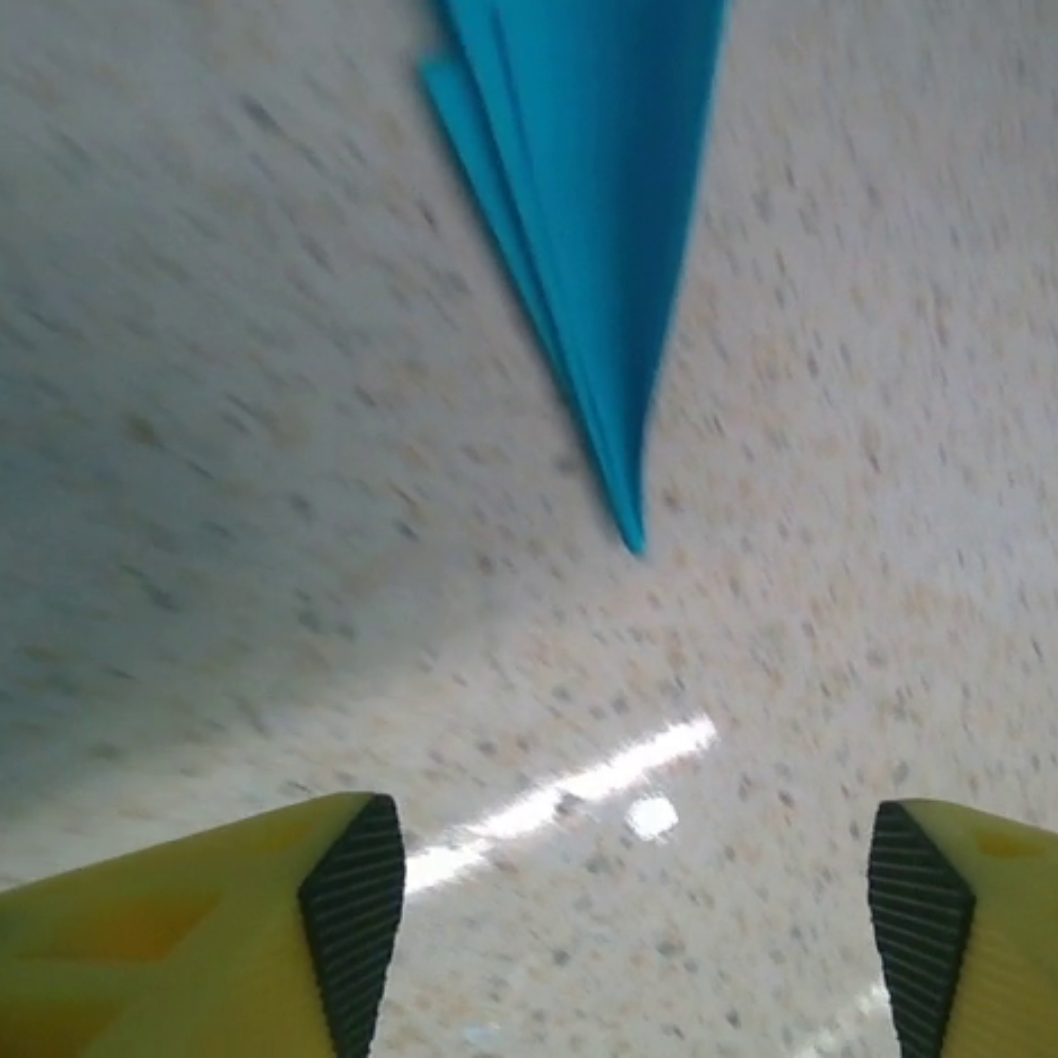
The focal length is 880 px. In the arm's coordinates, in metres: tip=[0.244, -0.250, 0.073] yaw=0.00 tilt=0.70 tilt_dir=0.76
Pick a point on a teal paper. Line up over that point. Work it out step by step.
Teal paper: at (570, 87)
Where the gripper would land: (433, 711)
Offset right in the picture ~ 0.025 m
Offset up in the picture ~ 0.111 m
Picture right, in the arm's axes = (cos(yaw), sin(yaw)) = (cos(0.00), sin(0.00)) = (1.000, 0.000)
Picture up, in the arm's axes = (-sin(yaw), cos(yaw)) = (0.000, 1.000)
Move = offset right * picture right + offset up * picture up = 0.025 * (1.000, 0.000) + 0.111 * (0.000, 1.000) = (0.025, 0.111) m
Target = tip + move = (0.244, -0.250) + (0.025, 0.111) = (0.269, -0.139) m
Distance to move = sqrt(0.025**2 + 0.111**2) = 0.114 m
Lined up before moving (within 0.02 m)? 0.114 >= 0.02, so no
